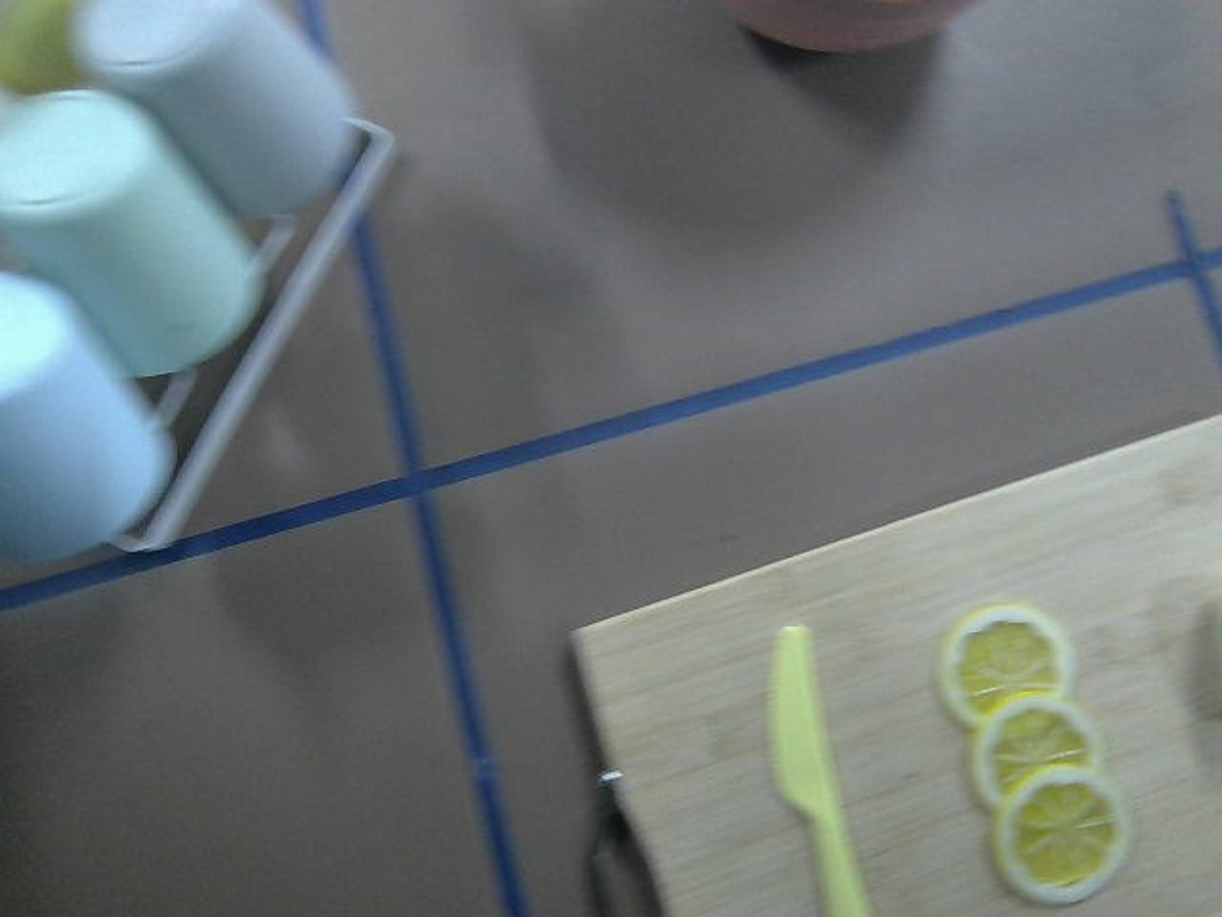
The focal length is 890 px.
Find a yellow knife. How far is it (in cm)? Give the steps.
Pixel: (804, 765)
Opposite edges: (776, 782), (835, 769)
Apparent size = sqrt((835 - 776)**2 + (782 - 769)**2) = 60 px
Physical size ~ 2.7 cm
Depth = focal length * physical size / apparent size = 890 * 2.7 / 60 = 40.0 cm
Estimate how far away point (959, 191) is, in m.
0.454
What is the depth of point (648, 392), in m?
0.435
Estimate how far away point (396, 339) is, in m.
0.437
